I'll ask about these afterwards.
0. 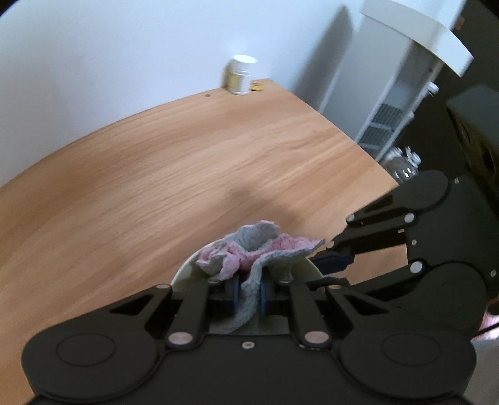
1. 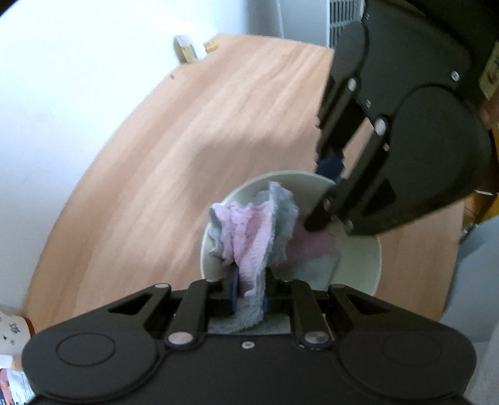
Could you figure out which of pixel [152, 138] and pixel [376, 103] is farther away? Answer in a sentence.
It would be pixel [152, 138].
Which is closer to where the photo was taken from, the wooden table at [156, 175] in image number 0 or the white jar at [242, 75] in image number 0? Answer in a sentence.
The wooden table is nearer the lens.
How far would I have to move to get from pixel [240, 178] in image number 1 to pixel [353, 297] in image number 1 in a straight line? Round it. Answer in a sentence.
My estimate is 20 cm.
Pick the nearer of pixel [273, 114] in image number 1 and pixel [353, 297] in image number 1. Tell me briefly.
Pixel [353, 297] in image number 1, I think.
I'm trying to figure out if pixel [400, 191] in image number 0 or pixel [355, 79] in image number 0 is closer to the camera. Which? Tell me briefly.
Pixel [400, 191] in image number 0, I think.
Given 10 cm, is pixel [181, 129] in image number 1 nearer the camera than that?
no
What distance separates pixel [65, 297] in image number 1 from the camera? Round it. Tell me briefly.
25 cm from the camera.
